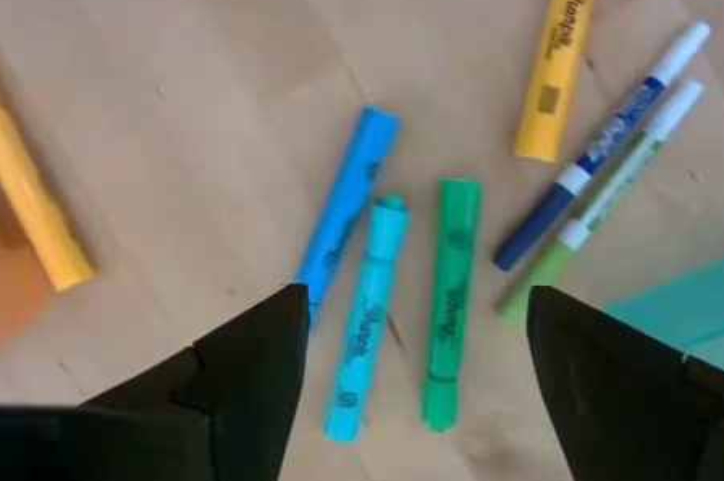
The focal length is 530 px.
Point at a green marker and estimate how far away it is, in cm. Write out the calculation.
Pixel: (453, 307)
Opposite edges: (438, 429), (462, 179)
Size in the image = √((462 − 438)² + (429 − 179)²) = 251 px
Real size ≈ 11.9 cm
Distance = focal length × real size / size in the image = 530 × 11.9 / 251 = 25.1 cm
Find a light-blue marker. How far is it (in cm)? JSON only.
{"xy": [367, 320], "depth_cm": 24.1}
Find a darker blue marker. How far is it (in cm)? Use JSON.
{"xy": [343, 215], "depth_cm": 23.5}
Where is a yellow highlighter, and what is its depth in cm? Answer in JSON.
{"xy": [559, 42], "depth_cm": 21.9}
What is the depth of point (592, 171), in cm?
23.1
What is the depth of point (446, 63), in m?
0.238
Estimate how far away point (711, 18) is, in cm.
22.9
